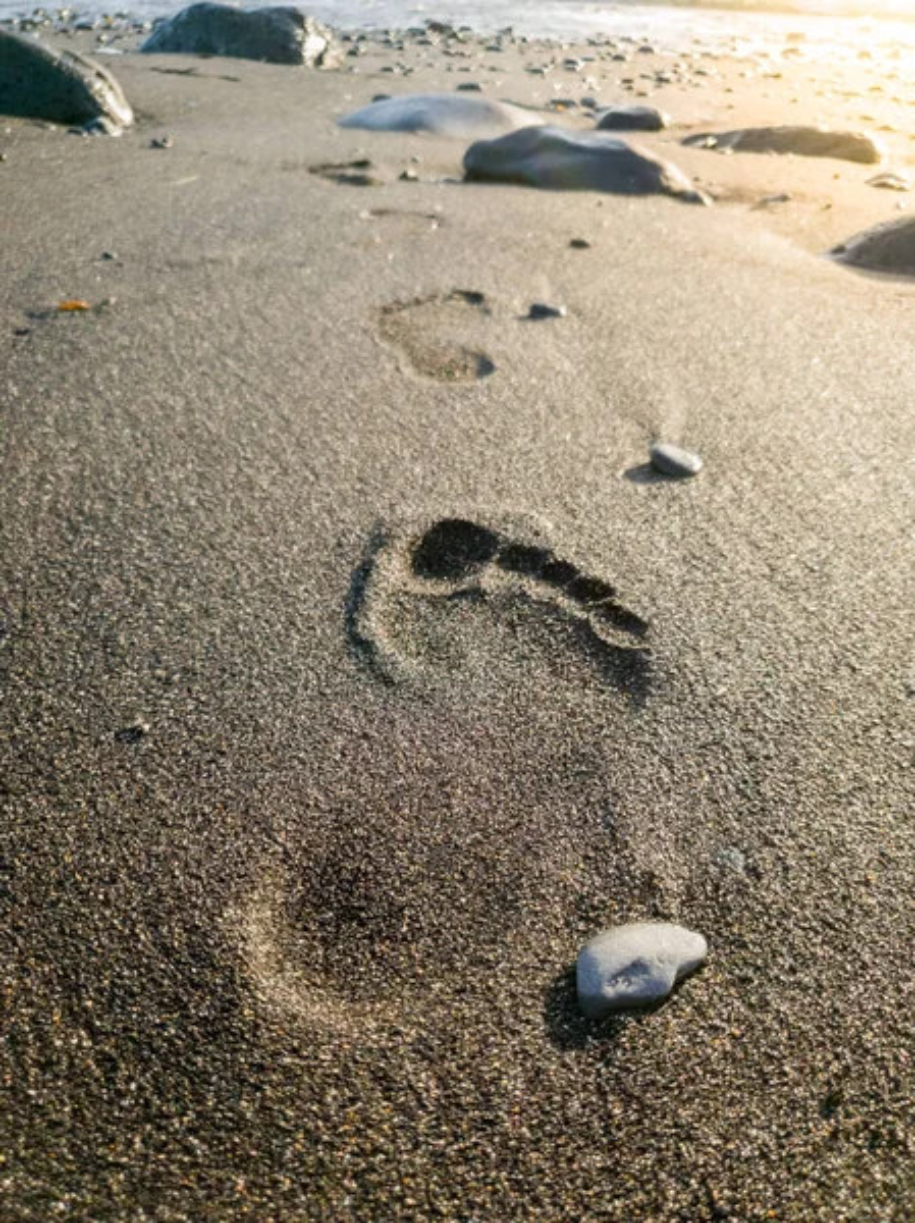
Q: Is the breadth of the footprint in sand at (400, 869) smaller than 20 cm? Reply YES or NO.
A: YES
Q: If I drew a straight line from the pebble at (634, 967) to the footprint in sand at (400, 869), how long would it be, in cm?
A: Approx. 8.4 cm
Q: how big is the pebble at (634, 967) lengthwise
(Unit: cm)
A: Approx. 4.2 cm
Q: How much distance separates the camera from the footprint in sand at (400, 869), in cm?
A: Approx. 51.1 cm
